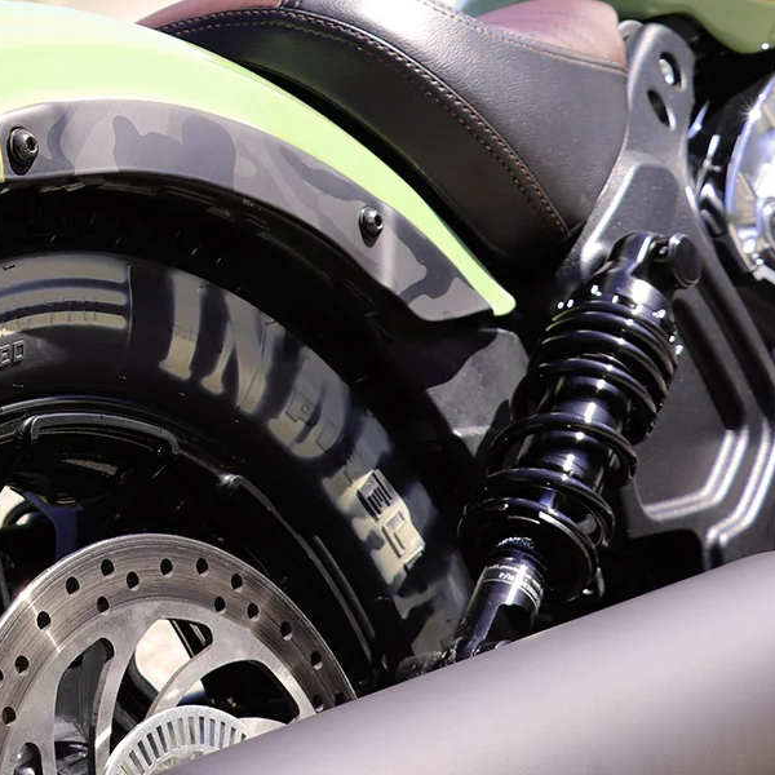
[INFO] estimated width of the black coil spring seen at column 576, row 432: 0.08 metres
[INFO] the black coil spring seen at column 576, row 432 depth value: 1.24 metres
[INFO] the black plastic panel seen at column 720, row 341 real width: 0.13 metres
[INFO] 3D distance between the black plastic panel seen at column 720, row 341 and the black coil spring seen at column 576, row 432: 0.20 metres
